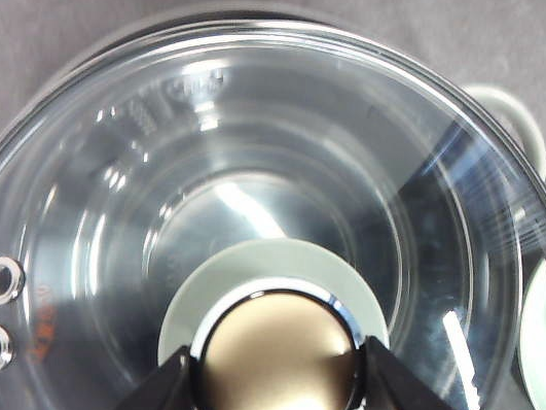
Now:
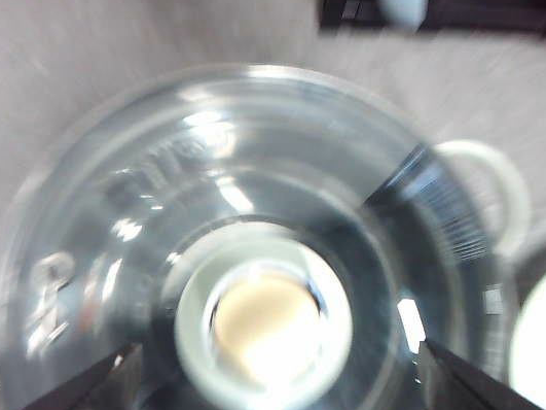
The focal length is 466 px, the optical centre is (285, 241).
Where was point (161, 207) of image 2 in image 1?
[152, 157]
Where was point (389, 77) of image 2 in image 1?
[402, 14]
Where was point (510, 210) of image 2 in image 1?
[531, 164]
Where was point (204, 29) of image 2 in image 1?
out of view
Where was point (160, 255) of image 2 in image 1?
[154, 207]
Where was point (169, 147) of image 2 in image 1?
[158, 88]
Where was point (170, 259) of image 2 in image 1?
[162, 212]
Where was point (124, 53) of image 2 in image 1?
out of view
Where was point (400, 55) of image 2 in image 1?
out of view
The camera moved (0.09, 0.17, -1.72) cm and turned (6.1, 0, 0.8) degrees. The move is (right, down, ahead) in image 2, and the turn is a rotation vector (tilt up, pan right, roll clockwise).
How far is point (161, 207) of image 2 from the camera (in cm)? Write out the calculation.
Match in image 1: (152, 157)
Lens distortion: small
Corrected for the turn = (152, 157) rotated by (-6.1, 0, -0.8) degrees = (153, 209)
Parallax in x = 153 − 161 = -8 px, too small to triangulate
Estimated depth ≈ 27.0 cm
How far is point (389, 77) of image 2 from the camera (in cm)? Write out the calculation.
Match in image 1: (402, 14)
Lens distortion: small
Corrected for the turn = (402, 14) rotated by (-6.1, 0, -0.8) degrees = (394, 71)
Parallax in y = 71 − 77 = -6 px, too small to triangulate
Estimated depth ≈ 39.0 cm
